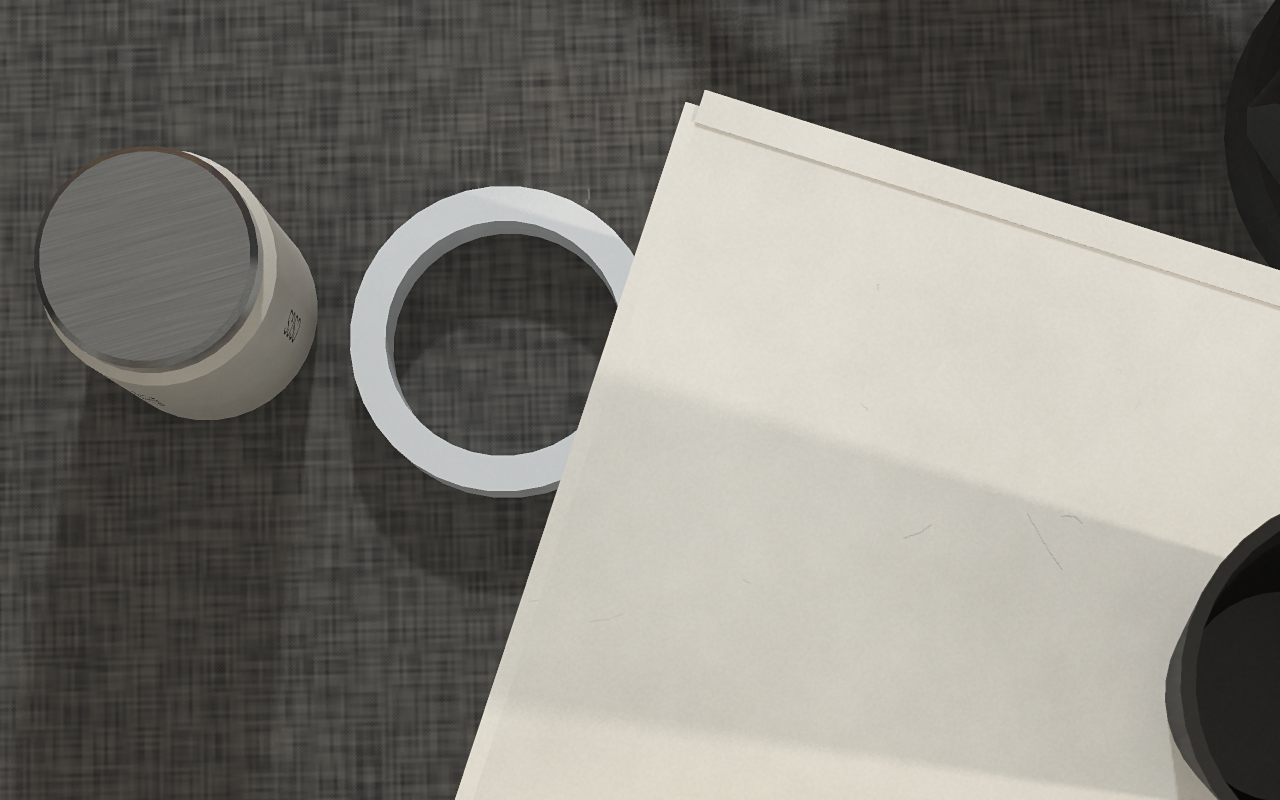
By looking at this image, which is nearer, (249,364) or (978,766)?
(978,766)

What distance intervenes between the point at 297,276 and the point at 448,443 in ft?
0.238

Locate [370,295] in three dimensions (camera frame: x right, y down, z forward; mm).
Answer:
(-86, -34, 983)

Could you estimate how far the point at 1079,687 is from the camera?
0.708 meters

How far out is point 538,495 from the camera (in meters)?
0.998

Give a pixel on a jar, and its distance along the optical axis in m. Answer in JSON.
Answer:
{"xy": [175, 283], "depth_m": 0.891}

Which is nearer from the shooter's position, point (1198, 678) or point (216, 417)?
point (1198, 678)

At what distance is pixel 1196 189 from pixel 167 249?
34.0cm

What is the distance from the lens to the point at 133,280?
891 millimetres

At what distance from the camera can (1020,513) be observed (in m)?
0.713

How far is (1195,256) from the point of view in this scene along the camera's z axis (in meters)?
0.719

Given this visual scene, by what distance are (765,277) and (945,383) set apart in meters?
0.049

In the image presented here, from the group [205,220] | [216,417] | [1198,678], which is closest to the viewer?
[1198,678]

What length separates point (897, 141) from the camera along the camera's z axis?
1009mm

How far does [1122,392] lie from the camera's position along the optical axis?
0.716 metres

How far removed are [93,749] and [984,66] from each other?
36.7cm

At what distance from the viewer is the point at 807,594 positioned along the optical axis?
71.2 cm

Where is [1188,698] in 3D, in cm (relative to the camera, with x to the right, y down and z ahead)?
(10.8, 5.9, 60.4)
